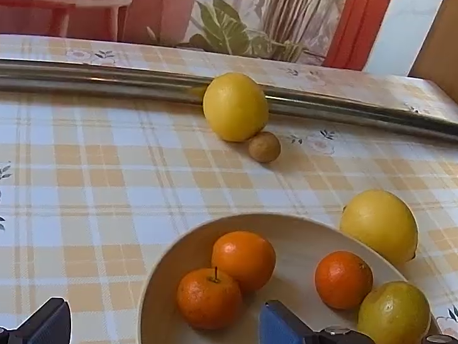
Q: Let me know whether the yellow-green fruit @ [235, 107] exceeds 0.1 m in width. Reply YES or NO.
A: NO
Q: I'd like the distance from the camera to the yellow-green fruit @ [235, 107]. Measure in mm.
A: 385 mm
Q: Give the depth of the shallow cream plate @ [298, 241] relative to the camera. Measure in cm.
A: 31.2 cm
